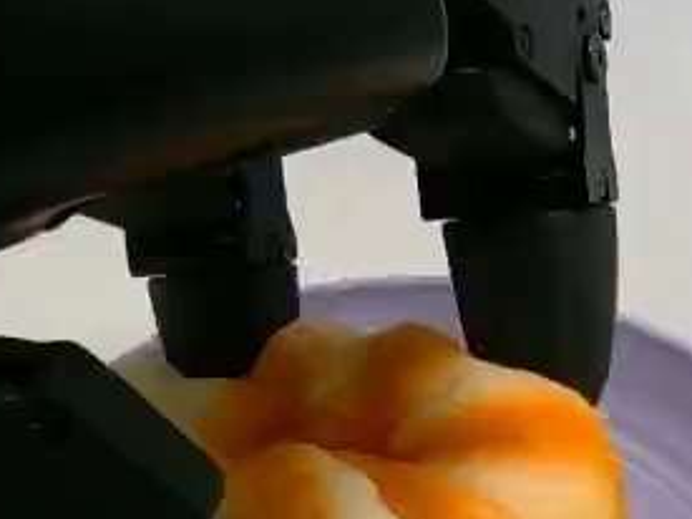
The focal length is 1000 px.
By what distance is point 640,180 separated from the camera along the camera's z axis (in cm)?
30.6

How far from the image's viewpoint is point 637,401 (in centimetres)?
22.1

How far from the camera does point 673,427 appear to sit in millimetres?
216

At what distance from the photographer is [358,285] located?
0.797 ft

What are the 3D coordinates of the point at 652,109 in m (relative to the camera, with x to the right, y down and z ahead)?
(0.103, -0.051, 0.330)

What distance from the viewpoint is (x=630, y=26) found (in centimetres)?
36.4

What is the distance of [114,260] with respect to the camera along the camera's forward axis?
283mm

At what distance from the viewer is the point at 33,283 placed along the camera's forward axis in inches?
10.87

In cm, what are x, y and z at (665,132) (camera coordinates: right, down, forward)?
(10.5, -4.2, 32.2)

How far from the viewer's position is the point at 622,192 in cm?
30.2

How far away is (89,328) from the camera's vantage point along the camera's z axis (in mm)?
264
